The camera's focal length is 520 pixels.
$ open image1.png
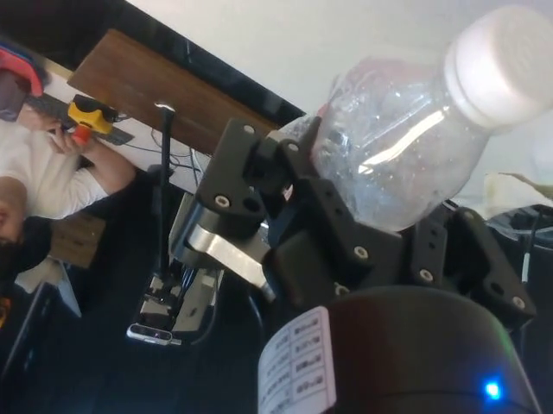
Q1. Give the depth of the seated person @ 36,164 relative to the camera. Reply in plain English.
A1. Roughly 5.8 feet from the viewpoint.

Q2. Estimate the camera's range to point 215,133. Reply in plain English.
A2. I'd say 3.6 feet.

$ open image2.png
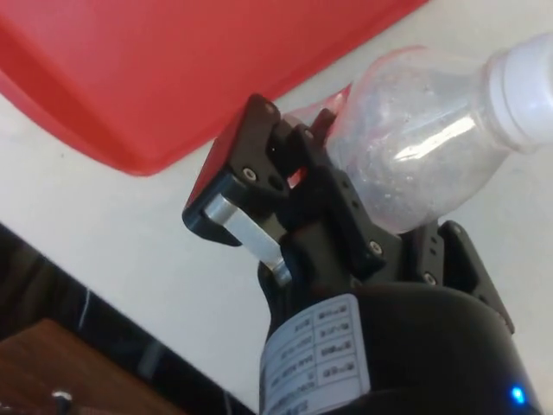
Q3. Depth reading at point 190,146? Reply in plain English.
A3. Approximately 1.7 feet.

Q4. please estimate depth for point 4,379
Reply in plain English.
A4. The camera is 3.4 feet from point 4,379.

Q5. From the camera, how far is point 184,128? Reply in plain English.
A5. Maybe 1.6 feet.

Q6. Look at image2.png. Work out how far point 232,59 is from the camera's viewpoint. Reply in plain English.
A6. About 1.4 feet.

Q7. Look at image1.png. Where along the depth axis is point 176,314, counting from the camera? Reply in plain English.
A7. Somewhere near 3.5 feet.

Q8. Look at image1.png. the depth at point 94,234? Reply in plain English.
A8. 10.9 feet from the camera.

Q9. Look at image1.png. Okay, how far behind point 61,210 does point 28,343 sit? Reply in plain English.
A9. Point 28,343 is farther by 6.1 feet.

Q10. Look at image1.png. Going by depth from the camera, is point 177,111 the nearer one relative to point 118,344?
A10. Yes.

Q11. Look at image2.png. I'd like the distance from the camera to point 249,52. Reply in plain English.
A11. Around 1.4 feet.

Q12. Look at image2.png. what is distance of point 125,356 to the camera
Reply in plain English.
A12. Around 3.0 feet.

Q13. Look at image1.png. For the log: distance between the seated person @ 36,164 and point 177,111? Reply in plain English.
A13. roughly 3.1 feet

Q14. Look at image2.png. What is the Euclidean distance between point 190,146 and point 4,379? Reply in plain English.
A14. ~2.6 feet

